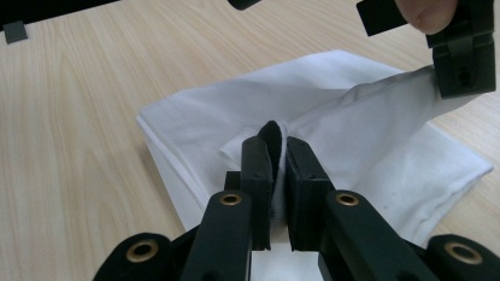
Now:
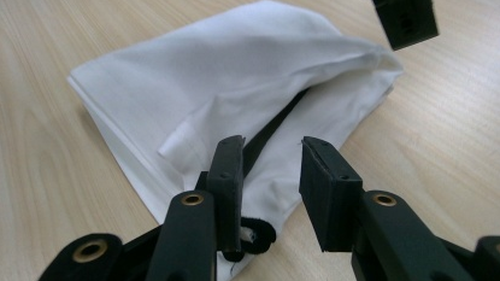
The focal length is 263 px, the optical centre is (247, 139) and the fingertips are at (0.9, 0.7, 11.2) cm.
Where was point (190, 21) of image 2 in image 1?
[259, 67]
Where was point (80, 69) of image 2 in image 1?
[148, 106]
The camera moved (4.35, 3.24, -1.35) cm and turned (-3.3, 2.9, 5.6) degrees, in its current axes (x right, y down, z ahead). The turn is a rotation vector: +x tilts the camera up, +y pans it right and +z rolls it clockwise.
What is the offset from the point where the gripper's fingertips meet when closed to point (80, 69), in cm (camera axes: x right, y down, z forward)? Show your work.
In image 1: (148, 106)
Lens distortion: small
Corrected for the turn = (148, 106) rotated by (3.3, -2.9, -5.6) degrees = (128, 100)
Shift in x = 128 - 80 = 48 px
Pixels from centre = 128 - 247 = -119 px
Depth = (focal length · move right - pixels from centre · move ahead) / shift = (263 · 4.35 - (-119) · (-1.35)) / 48 = (1144.05 - 160.65) / 48 = 983.4 / 48 = 20.5 cm
Right of the camera ≈ -13.2 cm
Down from the camera ≈ -5.5 cm
From the fingertips = (right, down, depth) - fingertips = (-13.2, -5.5, 20.5) - (0.9, 0.7, 11.2) = (-14.1, -6.2, 9.3) cm
Would the fingertips close on that exact spot? no
